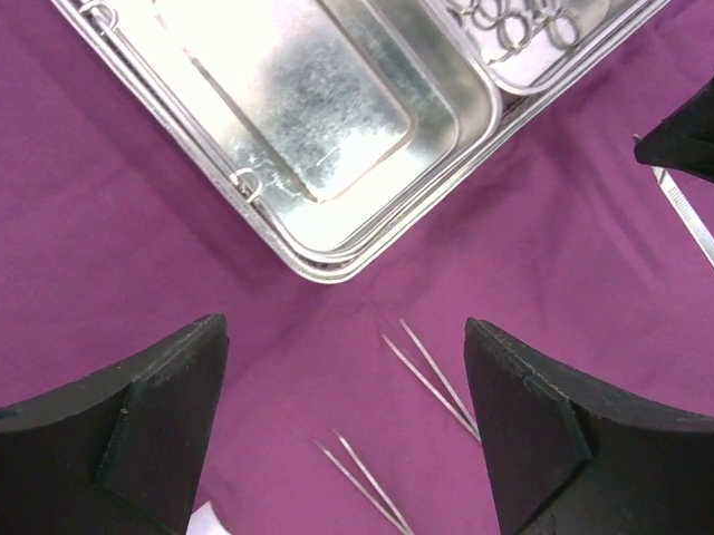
Question: Of the two, the point at (83, 493) and the point at (287, 400), which one is farther back?
Answer: point at (287, 400)

Question: Measure the straight-line distance from the point at (523, 214) to the point at (444, 487). Answer in cm.
Answer: 20.0

Question: Distance from the point at (80, 169) to the point at (382, 288)? Answer in cm.
Answer: 20.4

